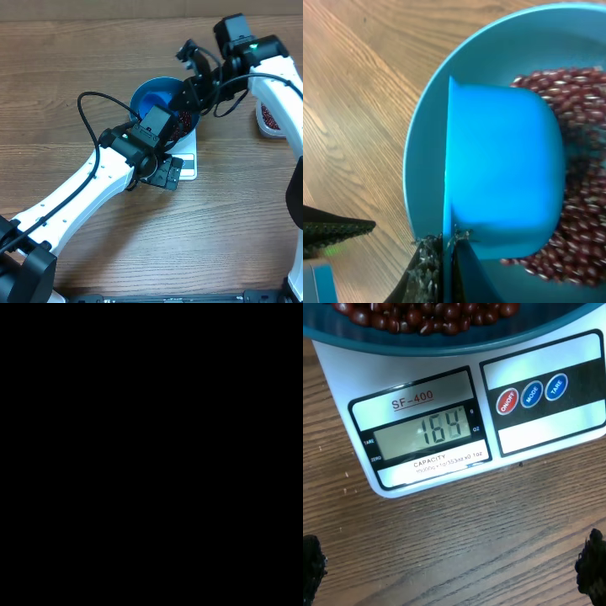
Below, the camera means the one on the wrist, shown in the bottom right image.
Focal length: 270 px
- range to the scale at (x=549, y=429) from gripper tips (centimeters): 9.9
